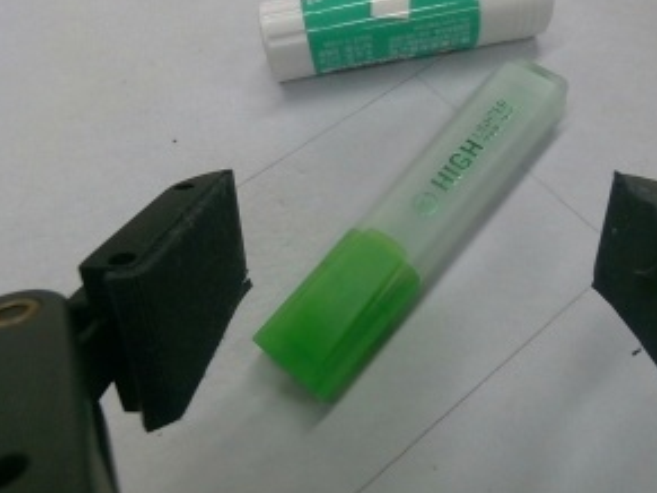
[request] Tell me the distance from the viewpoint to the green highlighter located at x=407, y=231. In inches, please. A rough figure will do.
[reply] Looks like 5 inches.
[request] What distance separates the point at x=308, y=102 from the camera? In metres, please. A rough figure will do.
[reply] Somewhere near 0.17 metres.
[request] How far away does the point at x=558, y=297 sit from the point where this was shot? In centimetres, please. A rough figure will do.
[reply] Close to 13 centimetres.
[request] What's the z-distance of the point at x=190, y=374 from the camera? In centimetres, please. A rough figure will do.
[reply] I'd estimate 9 centimetres.
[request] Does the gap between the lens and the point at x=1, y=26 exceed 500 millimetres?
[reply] no
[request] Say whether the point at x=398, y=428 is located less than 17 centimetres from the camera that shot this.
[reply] yes
